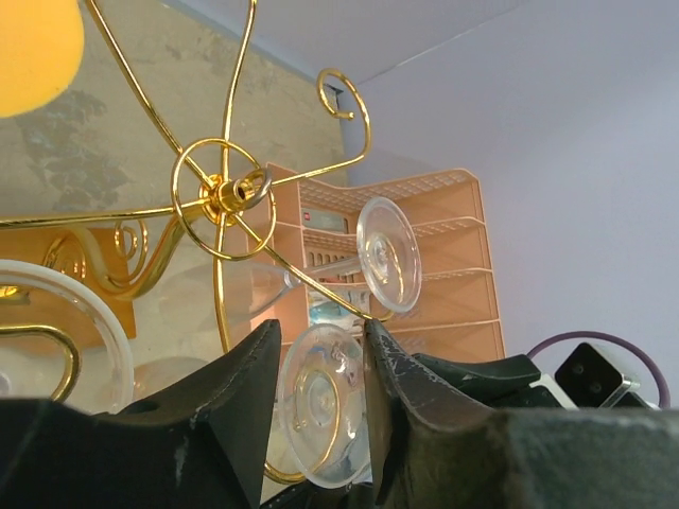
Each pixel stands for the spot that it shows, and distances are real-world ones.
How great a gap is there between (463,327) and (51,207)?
23.21 inches

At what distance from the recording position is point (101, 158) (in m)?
0.460

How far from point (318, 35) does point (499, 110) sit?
358mm

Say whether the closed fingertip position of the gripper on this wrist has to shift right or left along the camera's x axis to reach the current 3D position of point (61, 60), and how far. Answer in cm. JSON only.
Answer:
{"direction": "left", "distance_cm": 7.2}

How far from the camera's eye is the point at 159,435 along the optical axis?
1.93 inches

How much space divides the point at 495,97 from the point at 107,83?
0.634m

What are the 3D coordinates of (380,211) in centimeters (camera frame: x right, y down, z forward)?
(2.1, -2.7, 24.4)

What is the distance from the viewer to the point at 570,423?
3.2cm

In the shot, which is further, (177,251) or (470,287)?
(470,287)

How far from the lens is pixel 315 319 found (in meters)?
0.653

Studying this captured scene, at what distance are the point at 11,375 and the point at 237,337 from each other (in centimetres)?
25.0

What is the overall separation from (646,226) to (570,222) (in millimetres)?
108

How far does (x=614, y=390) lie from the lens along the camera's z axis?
283 millimetres

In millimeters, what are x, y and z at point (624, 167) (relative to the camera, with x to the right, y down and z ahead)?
(450, -147, 656)

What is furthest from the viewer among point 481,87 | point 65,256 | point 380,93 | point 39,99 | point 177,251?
point 380,93

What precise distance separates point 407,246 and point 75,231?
1.136ft

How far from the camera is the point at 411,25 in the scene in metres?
0.750

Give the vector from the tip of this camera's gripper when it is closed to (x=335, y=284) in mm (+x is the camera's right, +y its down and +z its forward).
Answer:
(-7, 18, 522)

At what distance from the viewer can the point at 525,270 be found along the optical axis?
742 mm

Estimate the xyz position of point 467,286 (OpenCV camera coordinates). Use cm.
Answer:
(20.6, 4.8, 69.4)

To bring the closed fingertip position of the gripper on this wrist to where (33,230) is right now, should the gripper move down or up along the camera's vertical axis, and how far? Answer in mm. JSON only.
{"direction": "up", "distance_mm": 51}

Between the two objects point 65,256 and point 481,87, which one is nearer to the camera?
point 65,256

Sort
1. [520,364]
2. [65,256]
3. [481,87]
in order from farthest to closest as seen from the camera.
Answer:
[481,87], [65,256], [520,364]

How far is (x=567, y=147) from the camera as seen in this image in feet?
2.295

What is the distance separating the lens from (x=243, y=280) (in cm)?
56.7

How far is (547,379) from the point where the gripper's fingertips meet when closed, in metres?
0.242

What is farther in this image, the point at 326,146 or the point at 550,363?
the point at 326,146
